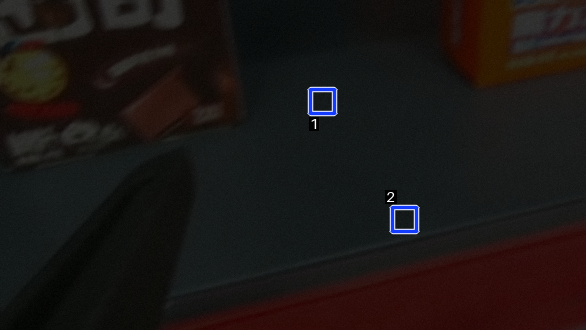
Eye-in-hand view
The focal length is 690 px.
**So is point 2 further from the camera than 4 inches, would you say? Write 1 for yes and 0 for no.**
1

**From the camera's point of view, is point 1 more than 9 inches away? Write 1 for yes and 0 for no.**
1

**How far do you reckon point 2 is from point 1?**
3.4 inches.

